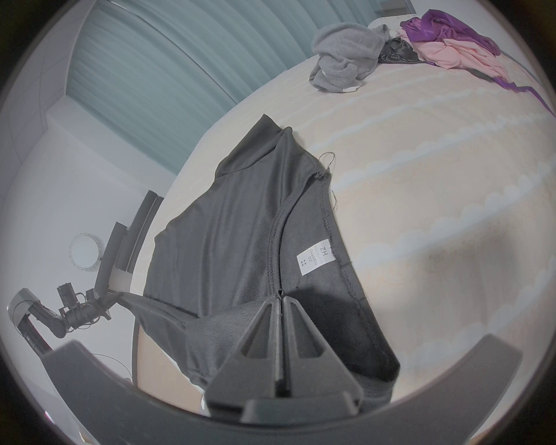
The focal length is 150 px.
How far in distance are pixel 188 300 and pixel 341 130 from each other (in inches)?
13.13

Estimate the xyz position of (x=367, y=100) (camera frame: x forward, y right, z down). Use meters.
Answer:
(0.171, 0.138, -0.188)

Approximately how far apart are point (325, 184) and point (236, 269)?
133 millimetres

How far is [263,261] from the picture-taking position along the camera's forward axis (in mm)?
144

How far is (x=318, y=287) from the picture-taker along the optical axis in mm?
106

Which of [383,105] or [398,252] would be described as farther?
[383,105]

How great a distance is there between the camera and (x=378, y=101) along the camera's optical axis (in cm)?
15.7

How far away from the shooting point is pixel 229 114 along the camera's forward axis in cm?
88.2

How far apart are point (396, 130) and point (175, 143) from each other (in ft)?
7.733

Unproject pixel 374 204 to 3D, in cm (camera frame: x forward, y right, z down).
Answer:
(11.3, 8.1, -1.5)

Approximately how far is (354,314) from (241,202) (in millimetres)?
194

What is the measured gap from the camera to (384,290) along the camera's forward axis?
84 mm

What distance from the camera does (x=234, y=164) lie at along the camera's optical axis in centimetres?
27.8

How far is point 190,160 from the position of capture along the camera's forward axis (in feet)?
2.722

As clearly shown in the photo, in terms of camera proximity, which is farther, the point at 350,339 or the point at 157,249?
the point at 157,249

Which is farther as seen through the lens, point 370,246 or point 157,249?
point 157,249

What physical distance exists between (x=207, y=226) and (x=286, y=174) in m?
0.165

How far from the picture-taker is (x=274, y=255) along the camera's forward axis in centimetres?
14.1

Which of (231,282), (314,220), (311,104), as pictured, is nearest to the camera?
(314,220)

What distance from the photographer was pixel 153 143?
1.601 m

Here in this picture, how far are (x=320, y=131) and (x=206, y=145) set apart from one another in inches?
28.98

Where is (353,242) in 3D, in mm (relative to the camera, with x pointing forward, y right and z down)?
(111, 60, 16)

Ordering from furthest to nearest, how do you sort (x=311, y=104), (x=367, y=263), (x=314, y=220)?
(x=311, y=104), (x=314, y=220), (x=367, y=263)
